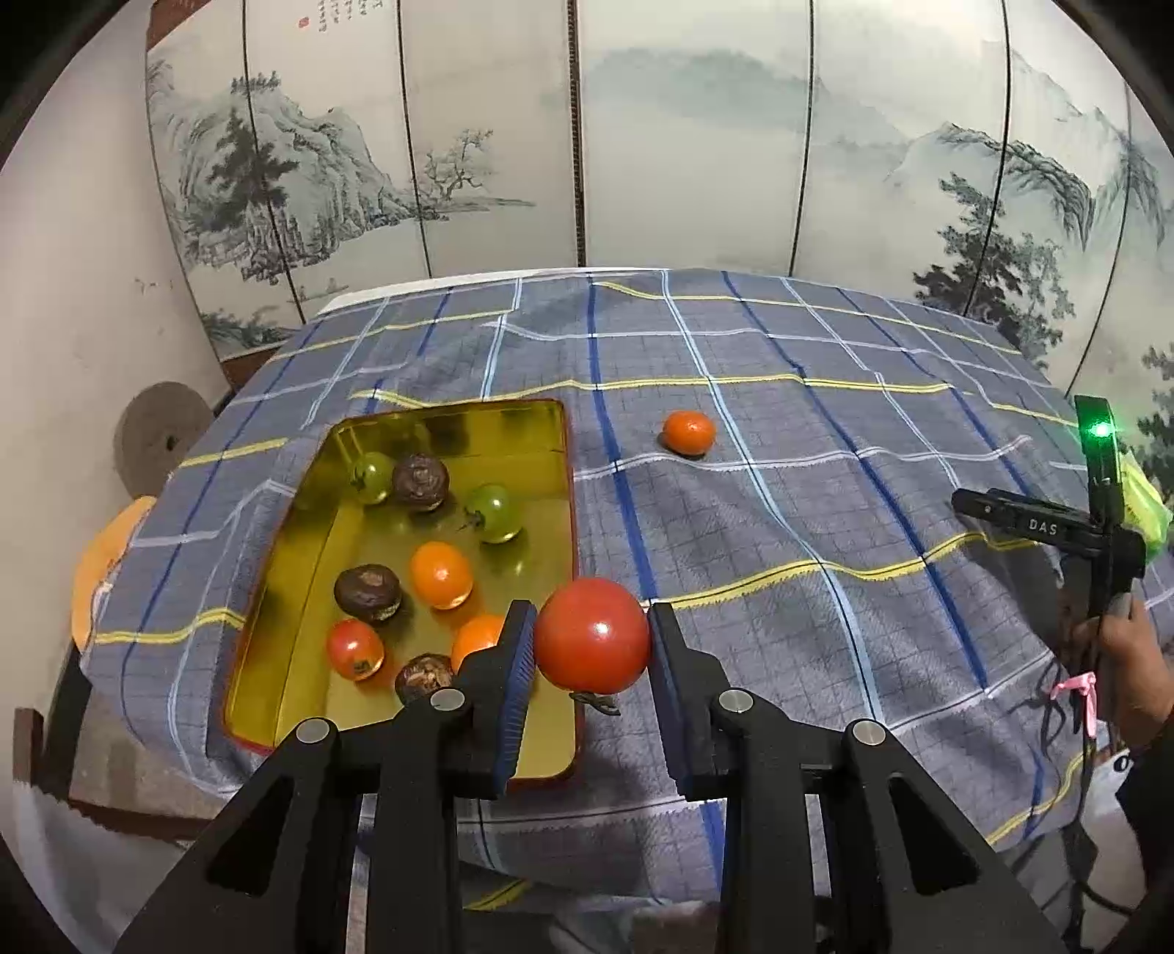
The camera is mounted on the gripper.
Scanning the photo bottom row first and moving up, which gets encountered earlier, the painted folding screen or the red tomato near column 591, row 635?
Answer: the red tomato
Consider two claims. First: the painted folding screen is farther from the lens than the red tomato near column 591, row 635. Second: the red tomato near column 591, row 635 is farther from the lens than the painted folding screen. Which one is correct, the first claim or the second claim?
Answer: the first claim
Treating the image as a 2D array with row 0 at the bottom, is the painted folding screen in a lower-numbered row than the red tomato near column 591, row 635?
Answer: no
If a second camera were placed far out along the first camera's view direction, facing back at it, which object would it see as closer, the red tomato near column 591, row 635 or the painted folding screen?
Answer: the painted folding screen
